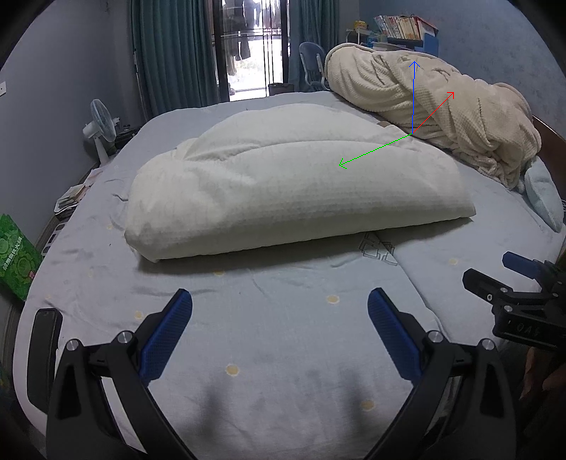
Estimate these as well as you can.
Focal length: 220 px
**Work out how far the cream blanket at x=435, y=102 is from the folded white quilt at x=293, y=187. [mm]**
722 millimetres

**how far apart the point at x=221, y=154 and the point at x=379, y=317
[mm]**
250 millimetres

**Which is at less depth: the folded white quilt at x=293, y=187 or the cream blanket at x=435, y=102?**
The folded white quilt

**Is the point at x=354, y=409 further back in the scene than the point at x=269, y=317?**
No

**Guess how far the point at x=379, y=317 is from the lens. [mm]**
99 millimetres

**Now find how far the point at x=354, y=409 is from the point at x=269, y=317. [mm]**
118 millimetres

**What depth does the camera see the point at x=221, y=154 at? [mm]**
259 millimetres

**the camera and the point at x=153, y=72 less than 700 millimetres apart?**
No

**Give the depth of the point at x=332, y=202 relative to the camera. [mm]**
222 millimetres

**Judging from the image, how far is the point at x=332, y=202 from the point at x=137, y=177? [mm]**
258 millimetres

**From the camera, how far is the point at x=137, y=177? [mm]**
247 millimetres

